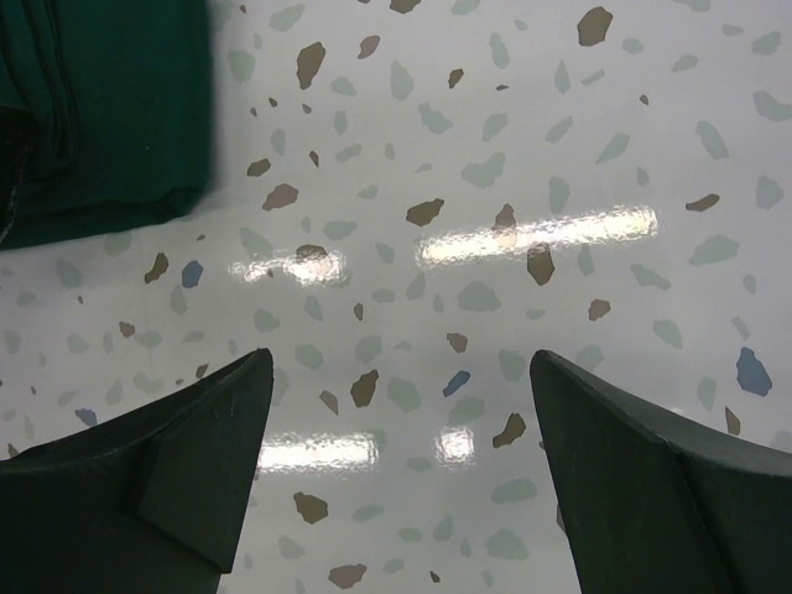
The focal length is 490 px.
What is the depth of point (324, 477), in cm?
24.8
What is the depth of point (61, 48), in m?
0.252
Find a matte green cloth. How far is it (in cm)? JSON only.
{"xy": [111, 74], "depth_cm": 24.3}
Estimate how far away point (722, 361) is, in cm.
21.2
